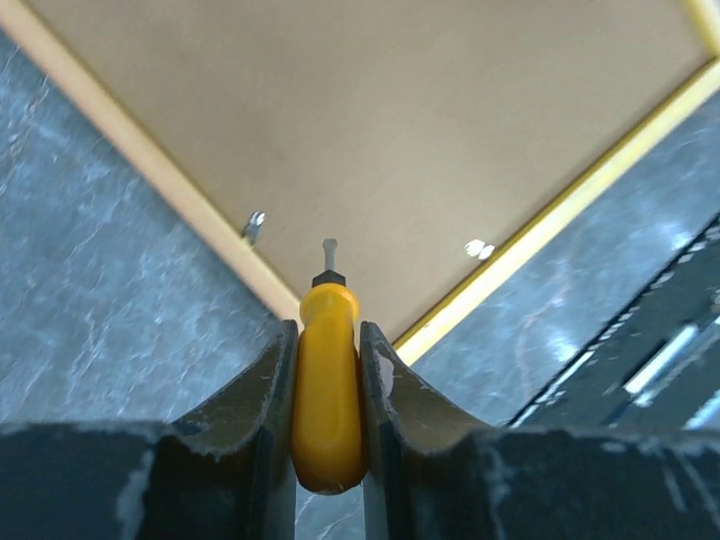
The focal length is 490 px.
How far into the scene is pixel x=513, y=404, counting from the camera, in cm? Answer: 35.8
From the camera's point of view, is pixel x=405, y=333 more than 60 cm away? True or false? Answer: False.
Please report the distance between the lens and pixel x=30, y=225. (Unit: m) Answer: 0.258
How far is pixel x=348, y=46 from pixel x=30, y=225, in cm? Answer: 20.2
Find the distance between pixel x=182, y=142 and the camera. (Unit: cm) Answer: 26.1
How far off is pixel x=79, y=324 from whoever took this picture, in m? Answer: 0.274
